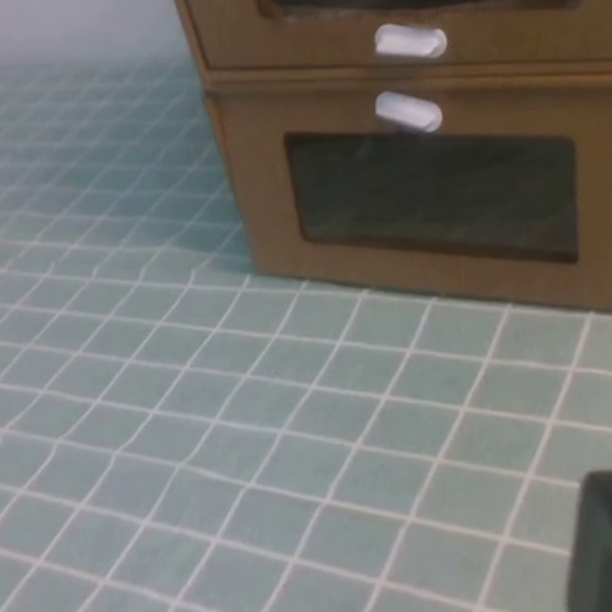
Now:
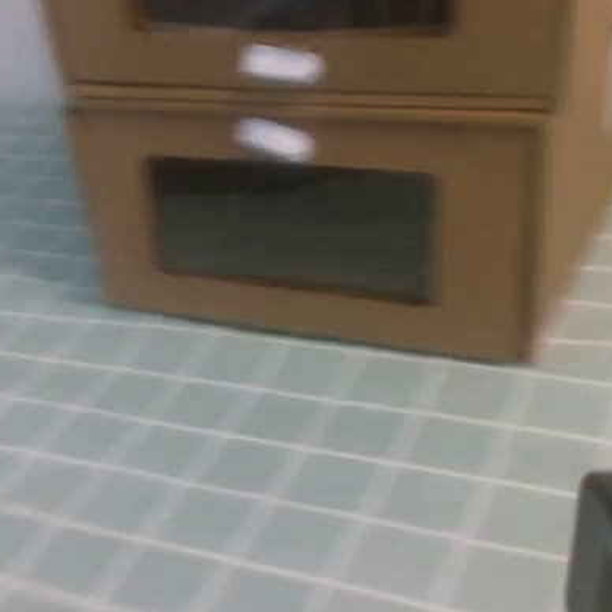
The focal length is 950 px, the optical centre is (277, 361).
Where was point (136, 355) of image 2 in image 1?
[291, 322]
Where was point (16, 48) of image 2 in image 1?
[137, 10]
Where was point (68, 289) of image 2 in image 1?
[219, 258]
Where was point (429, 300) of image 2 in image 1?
[572, 258]
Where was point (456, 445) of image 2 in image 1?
[607, 399]
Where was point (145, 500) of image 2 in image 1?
[319, 463]
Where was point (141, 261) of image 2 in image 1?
[289, 232]
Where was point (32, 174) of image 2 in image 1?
[167, 139]
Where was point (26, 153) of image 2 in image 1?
[158, 118]
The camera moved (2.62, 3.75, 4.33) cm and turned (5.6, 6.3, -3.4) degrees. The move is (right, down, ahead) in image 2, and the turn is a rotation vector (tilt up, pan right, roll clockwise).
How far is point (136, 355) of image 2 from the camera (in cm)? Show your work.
Same point in image 1: (291, 322)
Lens distortion: small
Without the rotation = (291, 322) rotated by (-5.6, -6.3, 3.4) degrees = (186, 413)
Disparity in y = 413 - 355 = 58 px
Pixels from centre = 413 - 361 = 52 px
Depth = (focal length * move down - pixels from centre * move ahead) / disparity = (950 * 3.75 - 52 * 4.33) / 58 = (3562.5 - 225.16) / 58 = 3337.34 / 58 = 57.5 cm
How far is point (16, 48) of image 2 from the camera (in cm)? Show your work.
Same point in image 1: (137, 10)
Lens distortion: small
Without the rotation = (137, 10) rotated by (-5.6, -6.3, 3.4) degrees = (53, 95)
Disparity in y = 95 - 48 = 47 px
Pixels from centre = 95 - 361 = -266 px
Depth = (focal length * move down - pixels from centre * move ahead) / disparity = (950 * 3.75 - (-266) * 4.33) / 47 = (3562.5 - (-1151.78)) / 47 = 4714.28 / 47 = 100.3 cm
